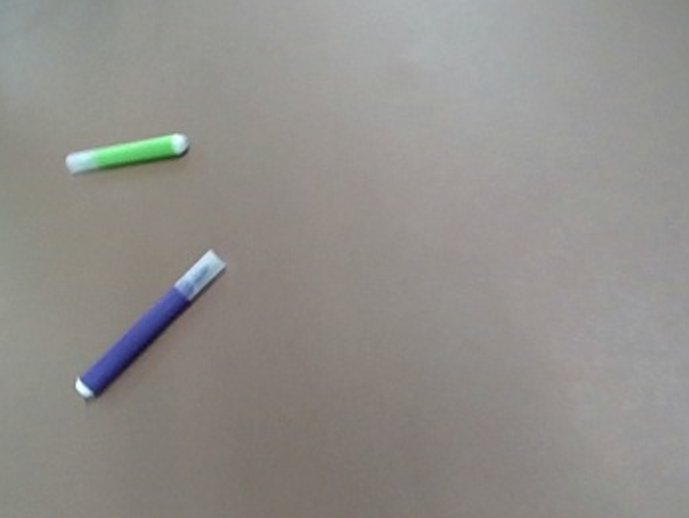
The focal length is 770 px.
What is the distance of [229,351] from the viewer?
497 millimetres

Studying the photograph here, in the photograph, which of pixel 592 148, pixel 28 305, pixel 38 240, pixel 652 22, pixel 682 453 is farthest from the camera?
pixel 38 240

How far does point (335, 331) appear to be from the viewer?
1.527ft

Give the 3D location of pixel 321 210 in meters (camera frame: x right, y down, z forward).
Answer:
(-0.015, -0.032, 0.533)

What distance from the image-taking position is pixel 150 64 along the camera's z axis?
2.510 feet

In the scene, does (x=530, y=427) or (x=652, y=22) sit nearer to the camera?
(x=530, y=427)

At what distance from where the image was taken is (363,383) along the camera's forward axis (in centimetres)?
43.3

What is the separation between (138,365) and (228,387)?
0.277 ft

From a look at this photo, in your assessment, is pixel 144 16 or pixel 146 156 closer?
pixel 146 156

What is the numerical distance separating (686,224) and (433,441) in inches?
6.85

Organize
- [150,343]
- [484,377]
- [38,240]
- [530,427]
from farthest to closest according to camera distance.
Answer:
1. [38,240]
2. [150,343]
3. [484,377]
4. [530,427]

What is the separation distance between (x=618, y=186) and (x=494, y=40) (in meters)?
0.171

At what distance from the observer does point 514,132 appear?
49.2 cm

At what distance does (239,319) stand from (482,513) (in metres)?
0.218

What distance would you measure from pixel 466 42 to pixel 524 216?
174 millimetres

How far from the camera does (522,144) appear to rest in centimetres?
48.3

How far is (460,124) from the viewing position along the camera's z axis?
51.9 cm

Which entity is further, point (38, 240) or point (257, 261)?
point (38, 240)

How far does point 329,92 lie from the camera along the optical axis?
1.991 feet

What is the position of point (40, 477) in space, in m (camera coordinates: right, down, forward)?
(-0.203, 0.146, 0.511)

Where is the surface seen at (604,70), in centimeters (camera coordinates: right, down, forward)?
(16.3, -11.7, 48.8)

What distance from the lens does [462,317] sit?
428 millimetres

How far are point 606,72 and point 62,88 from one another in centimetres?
56.6
